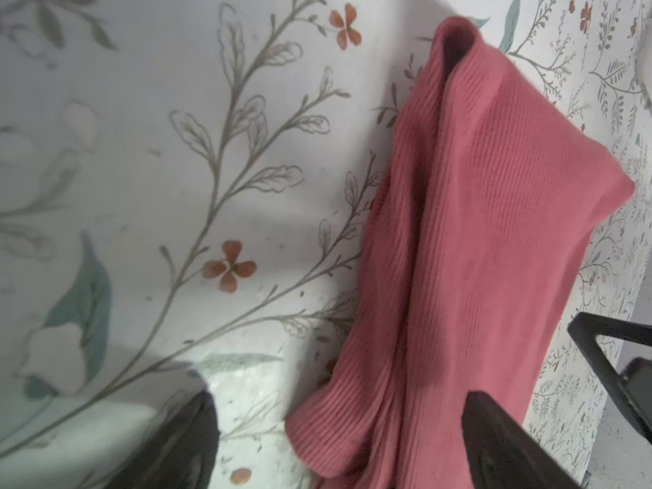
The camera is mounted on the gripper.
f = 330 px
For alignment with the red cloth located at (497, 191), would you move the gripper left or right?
Right.
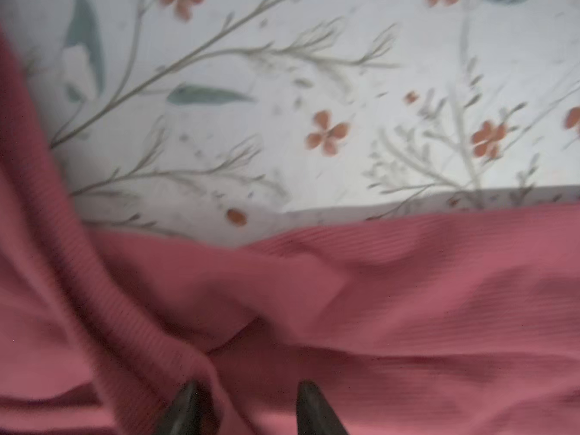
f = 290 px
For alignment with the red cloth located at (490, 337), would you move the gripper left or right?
Right.
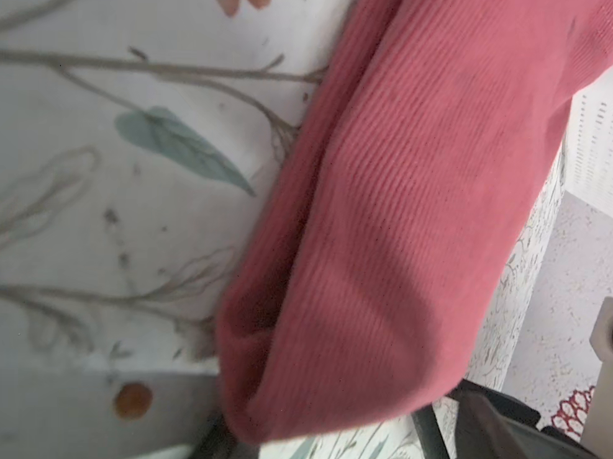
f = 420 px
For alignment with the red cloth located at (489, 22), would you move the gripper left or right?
Right.
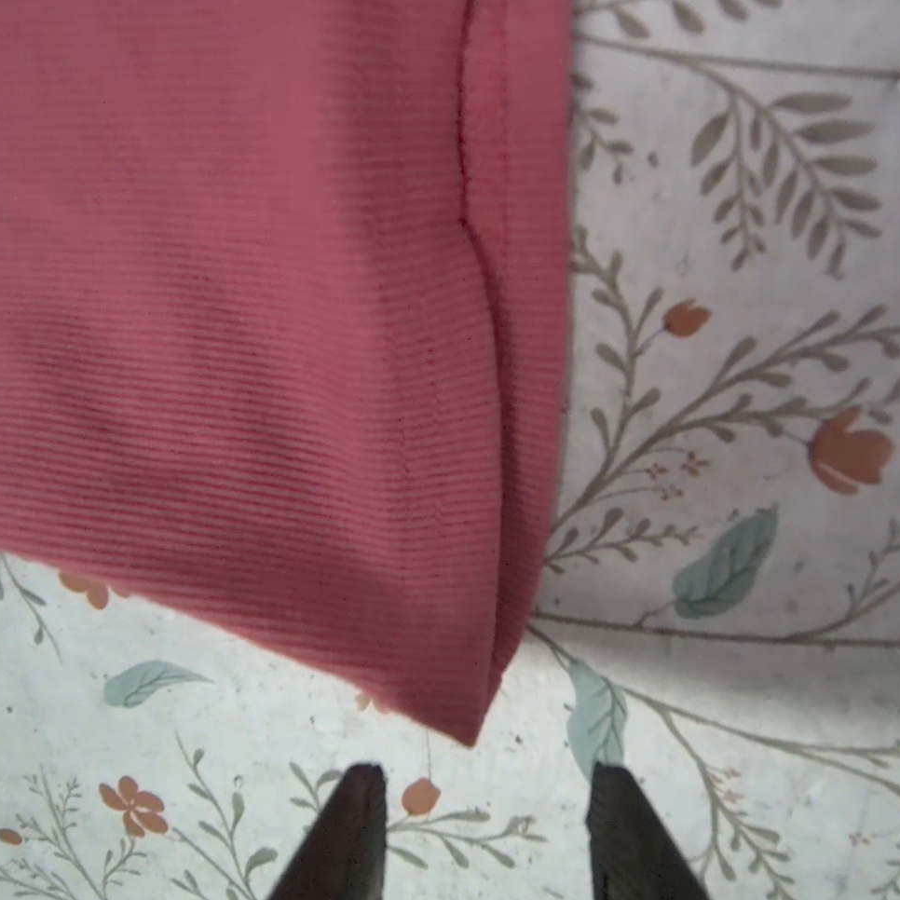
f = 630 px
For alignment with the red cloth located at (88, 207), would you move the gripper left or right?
Left.
